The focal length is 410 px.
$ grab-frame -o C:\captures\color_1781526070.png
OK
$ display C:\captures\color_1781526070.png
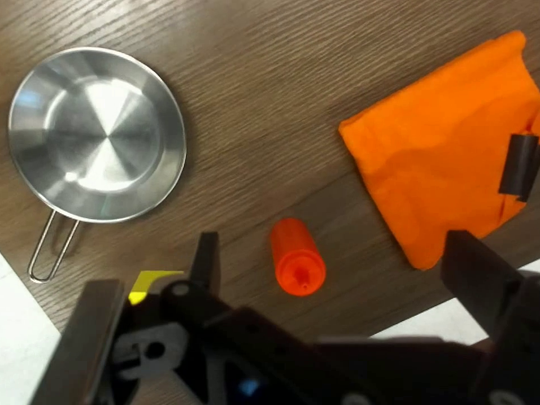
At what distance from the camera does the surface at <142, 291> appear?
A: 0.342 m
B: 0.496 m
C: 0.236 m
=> A
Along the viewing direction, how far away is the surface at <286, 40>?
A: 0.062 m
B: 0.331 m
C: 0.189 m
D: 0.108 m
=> B
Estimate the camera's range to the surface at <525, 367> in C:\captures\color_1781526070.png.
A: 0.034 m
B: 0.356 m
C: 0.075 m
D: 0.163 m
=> C
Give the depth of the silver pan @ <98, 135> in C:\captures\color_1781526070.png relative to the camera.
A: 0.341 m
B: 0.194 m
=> A
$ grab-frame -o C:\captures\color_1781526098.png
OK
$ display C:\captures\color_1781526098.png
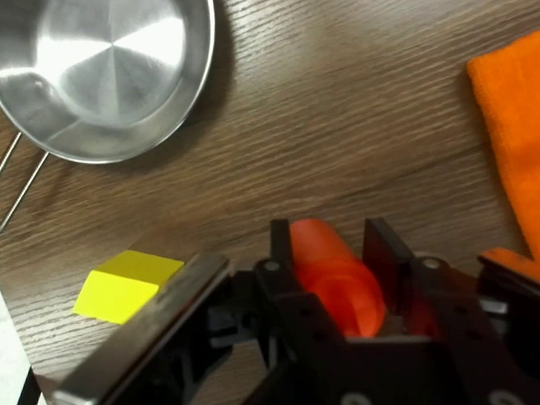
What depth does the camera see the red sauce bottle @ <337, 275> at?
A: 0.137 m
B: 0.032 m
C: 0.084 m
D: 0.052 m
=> A
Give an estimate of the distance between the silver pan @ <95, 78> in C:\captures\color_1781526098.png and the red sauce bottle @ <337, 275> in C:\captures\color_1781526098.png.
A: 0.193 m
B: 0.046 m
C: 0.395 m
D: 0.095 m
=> A
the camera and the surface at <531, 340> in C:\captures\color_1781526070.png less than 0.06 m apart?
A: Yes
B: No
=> B
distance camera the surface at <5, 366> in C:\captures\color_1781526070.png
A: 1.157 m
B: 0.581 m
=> A
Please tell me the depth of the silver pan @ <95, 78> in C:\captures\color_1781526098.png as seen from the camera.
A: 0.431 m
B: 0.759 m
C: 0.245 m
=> C
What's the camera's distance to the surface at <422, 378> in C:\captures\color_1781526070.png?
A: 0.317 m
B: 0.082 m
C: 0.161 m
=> B
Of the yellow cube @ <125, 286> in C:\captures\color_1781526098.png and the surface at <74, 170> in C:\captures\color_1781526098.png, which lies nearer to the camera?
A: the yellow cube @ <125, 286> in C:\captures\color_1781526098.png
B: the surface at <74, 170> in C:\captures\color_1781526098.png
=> A
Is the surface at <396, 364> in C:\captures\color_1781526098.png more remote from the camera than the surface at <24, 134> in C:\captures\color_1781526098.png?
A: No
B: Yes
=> A
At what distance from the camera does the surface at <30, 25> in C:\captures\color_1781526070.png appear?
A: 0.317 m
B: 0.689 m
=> A
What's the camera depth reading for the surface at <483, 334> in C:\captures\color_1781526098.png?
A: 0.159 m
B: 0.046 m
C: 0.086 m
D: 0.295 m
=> C
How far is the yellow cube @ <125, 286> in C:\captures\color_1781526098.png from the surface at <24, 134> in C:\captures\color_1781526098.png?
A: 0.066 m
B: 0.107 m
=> B
